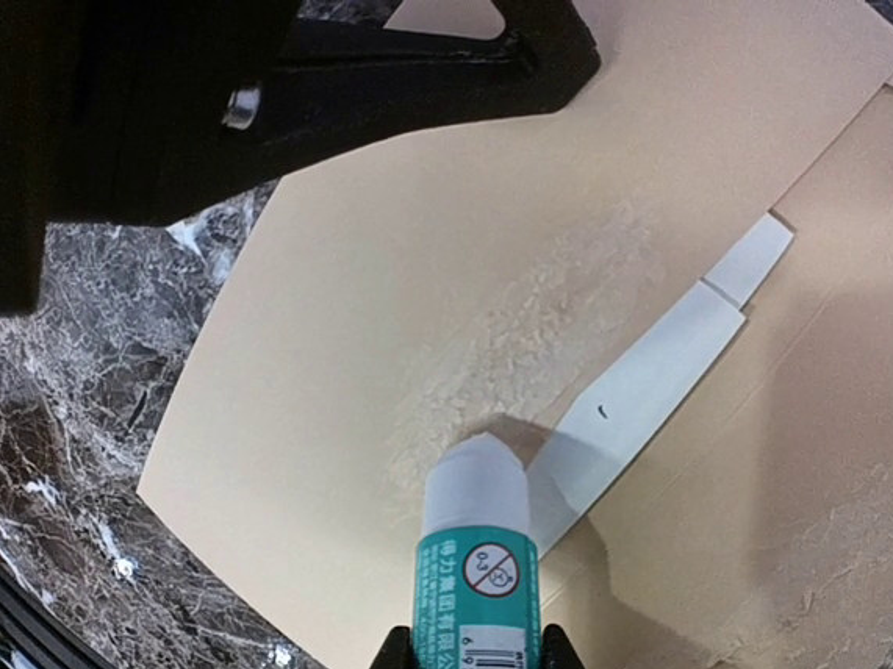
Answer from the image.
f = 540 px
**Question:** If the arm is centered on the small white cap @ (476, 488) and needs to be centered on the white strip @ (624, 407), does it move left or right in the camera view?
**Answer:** right

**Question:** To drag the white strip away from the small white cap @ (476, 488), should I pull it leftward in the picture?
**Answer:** no

